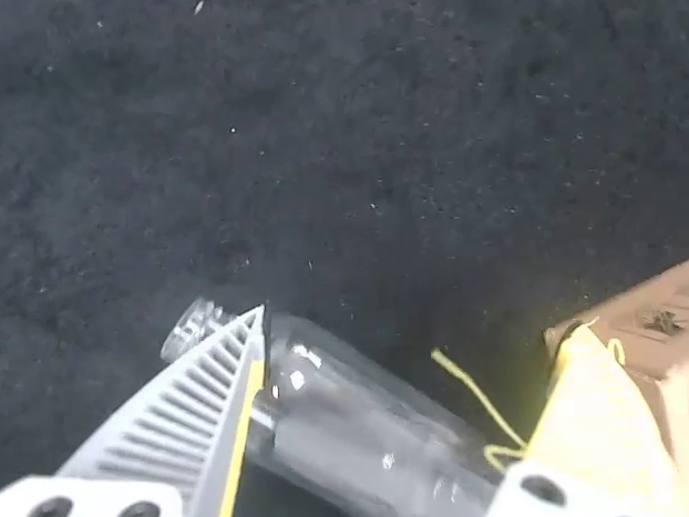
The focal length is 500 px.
Pick the farther one: the spot at pixel (59, 172) or the spot at pixel (433, 228).
the spot at pixel (433, 228)

does the camera sit more than 0.3m from the spot at pixel (676, 412)
Yes or no?
no

Figure out whether the spot at pixel (217, 219) or the spot at pixel (602, 37) is nearer the camera.
the spot at pixel (217, 219)

Tell me the distance from the viewpoint to the spot at pixel (408, 178).
0.167m

Let me know the depth of the spot at pixel (599, 71).
0.181m

